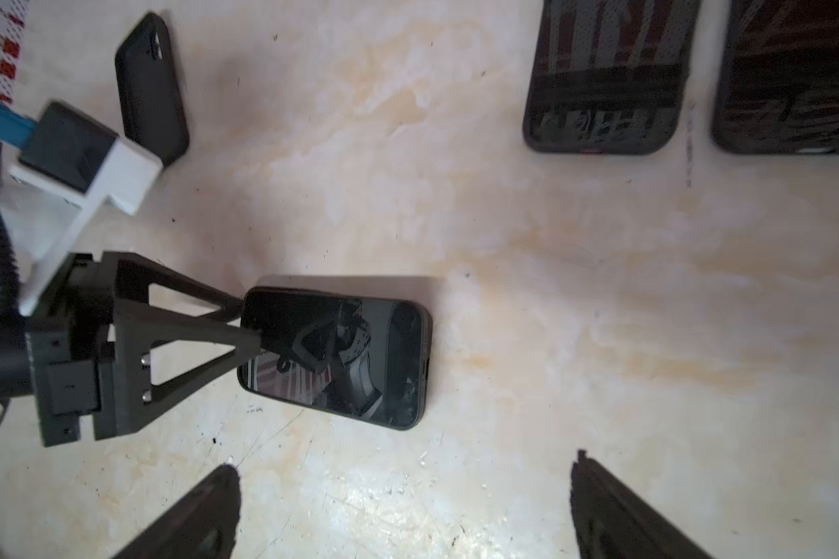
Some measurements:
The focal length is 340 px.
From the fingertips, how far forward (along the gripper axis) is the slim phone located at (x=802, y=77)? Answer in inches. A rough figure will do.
4 inches

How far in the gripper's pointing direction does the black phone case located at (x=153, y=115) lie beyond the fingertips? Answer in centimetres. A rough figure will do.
32 centimetres

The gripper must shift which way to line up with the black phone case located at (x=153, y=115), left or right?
left

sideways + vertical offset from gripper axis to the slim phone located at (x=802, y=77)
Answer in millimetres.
right by 178 millimetres / up by 101 millimetres

